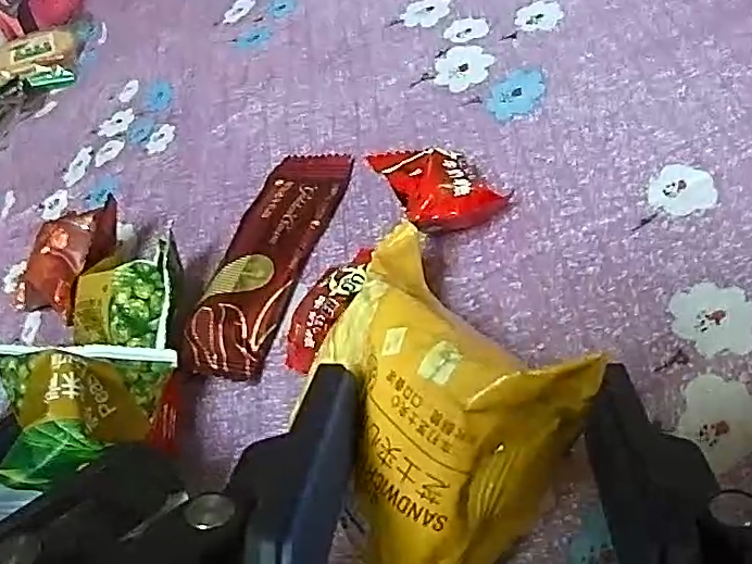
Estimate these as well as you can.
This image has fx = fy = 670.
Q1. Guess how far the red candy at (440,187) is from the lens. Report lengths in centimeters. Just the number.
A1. 18.0

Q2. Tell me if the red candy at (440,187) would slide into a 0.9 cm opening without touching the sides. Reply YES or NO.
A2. NO

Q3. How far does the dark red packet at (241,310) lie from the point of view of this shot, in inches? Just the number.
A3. 7.3

